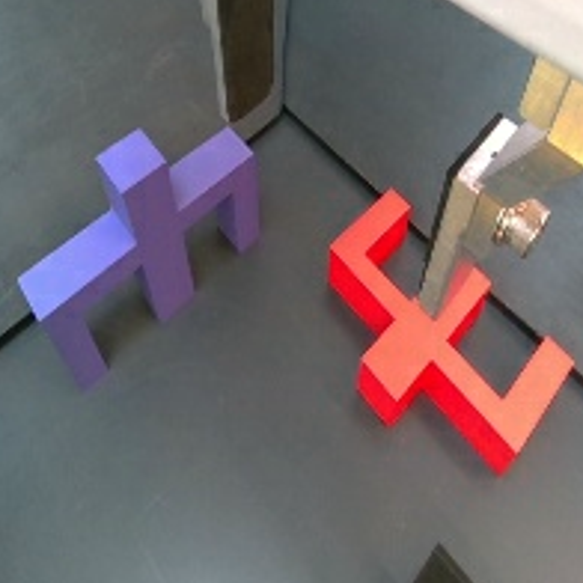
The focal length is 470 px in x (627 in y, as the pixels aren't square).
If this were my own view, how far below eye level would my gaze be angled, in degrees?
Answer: 54
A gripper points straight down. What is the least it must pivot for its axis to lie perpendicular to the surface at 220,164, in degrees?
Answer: 1
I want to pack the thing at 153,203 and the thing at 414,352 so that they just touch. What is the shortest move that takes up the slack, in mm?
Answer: 61
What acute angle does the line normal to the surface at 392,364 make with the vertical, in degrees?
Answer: 1
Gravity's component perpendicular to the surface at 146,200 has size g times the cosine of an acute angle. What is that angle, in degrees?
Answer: 90
